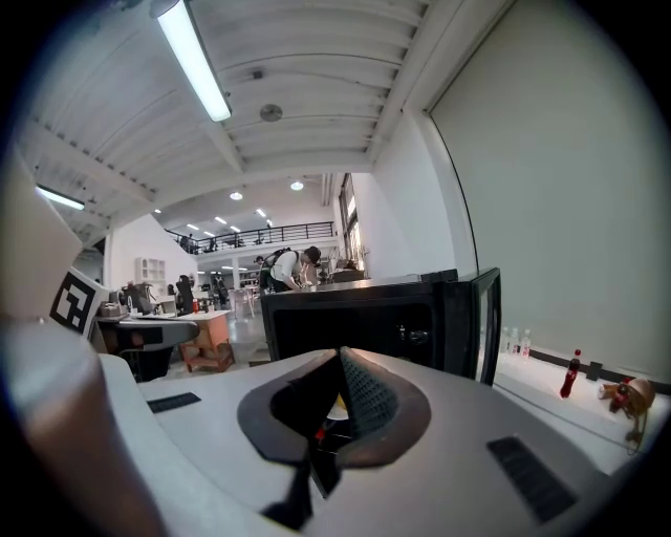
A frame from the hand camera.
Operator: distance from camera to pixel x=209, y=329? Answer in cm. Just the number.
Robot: 160.8
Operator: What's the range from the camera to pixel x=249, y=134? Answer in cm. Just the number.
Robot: 153.3
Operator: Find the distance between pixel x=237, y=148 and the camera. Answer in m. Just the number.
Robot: 1.692
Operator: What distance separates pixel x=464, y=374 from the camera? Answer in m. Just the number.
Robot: 0.161
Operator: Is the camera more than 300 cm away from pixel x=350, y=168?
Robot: No.
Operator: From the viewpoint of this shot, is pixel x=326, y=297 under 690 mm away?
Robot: Yes.
